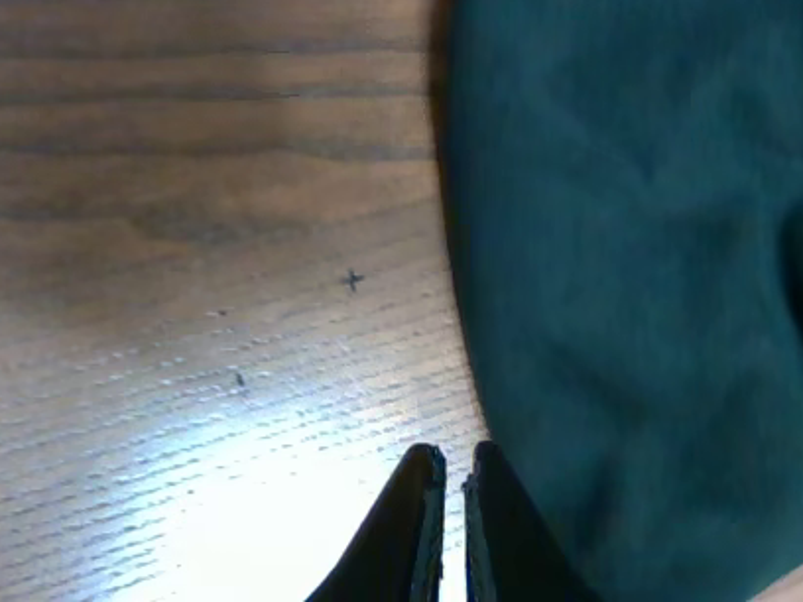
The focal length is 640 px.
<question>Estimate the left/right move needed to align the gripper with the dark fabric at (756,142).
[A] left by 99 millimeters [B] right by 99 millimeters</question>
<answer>B</answer>
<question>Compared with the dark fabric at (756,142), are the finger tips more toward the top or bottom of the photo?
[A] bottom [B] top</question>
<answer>A</answer>
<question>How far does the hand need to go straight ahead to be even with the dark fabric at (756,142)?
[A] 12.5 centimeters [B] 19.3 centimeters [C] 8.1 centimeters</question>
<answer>A</answer>
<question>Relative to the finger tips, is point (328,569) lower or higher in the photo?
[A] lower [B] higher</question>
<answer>A</answer>
